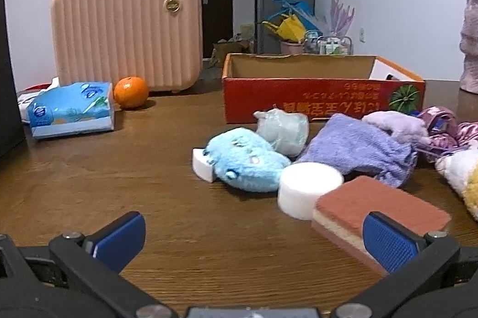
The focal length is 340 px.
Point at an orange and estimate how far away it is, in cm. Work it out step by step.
Location: (131, 93)
Opposite edges: (127, 76), (134, 109)
Size in pixels = √((134 − 127)² + (109 − 76)²) = 34 px
Real size ≈ 5.9 cm
Distance from the camera = focal length × real size / size in pixels = 340 × 5.9 / 34 = 59.0 cm
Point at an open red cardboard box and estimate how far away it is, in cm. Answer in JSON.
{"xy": [322, 99], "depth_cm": 50.3}
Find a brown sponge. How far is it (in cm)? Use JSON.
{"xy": [374, 197], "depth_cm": 27.3}
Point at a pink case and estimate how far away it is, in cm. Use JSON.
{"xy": [127, 33], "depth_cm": 59.6}
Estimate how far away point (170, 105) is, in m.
0.595
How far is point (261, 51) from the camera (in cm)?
327.1
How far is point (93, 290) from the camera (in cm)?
6.5
